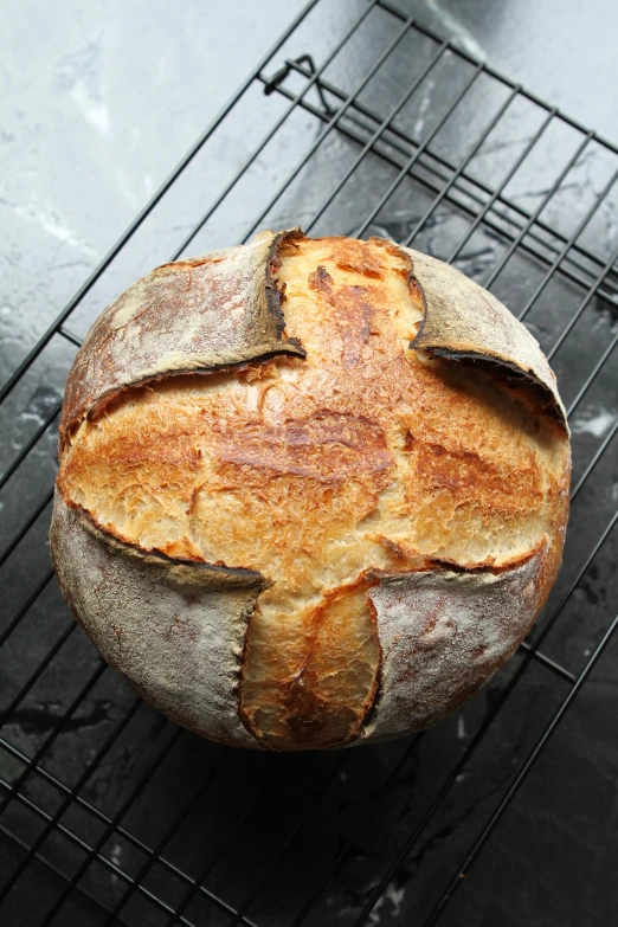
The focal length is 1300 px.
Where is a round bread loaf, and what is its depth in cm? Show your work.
Pixel: (310, 488)
Endpoints: (87, 630), (538, 346)
Size in pixels = √((538 - 87)² + (630 - 346)²) = 533 px
Actual size ≈ 22.0 cm
Depth = focal length · actual size / size in pixels = 1300 · 22.0 / 533 = 53.7 cm
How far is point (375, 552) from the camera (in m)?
0.525
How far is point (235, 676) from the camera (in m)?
0.532
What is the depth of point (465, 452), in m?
0.539
